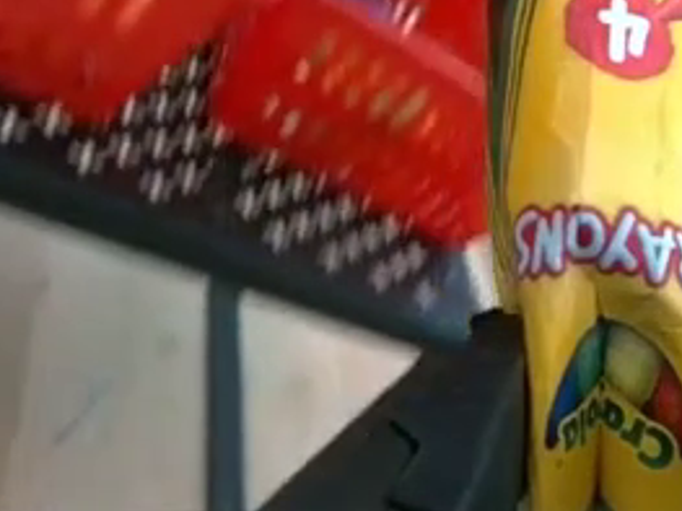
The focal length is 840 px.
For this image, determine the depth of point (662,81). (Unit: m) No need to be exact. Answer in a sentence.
Along the camera's viewing axis, point (662,81) is 0.09 metres out.
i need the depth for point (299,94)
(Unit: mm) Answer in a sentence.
Point (299,94) has a depth from the camera of 218 millimetres.
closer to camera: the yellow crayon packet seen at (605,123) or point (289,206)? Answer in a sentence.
Between point (289,206) and the yellow crayon packet seen at (605,123), the nearer to the camera turns out to be the yellow crayon packet seen at (605,123).
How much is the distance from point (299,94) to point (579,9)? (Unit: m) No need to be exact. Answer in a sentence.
Taking depth into account, point (299,94) and point (579,9) are 0.14 metres apart.
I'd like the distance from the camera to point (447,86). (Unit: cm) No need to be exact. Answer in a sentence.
Point (447,86) has a depth from the camera of 21 centimetres.
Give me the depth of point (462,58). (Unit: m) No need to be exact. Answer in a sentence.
The camera sees point (462,58) at a depth of 0.32 metres.
